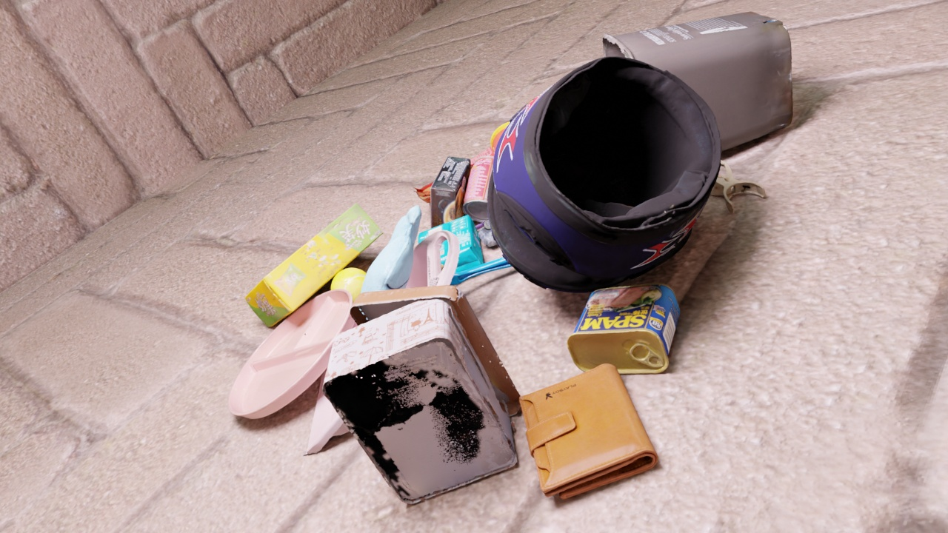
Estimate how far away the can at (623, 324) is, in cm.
71.6
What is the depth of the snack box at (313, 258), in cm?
112.7
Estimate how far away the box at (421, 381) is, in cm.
68.5
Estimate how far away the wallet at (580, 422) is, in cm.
64.5
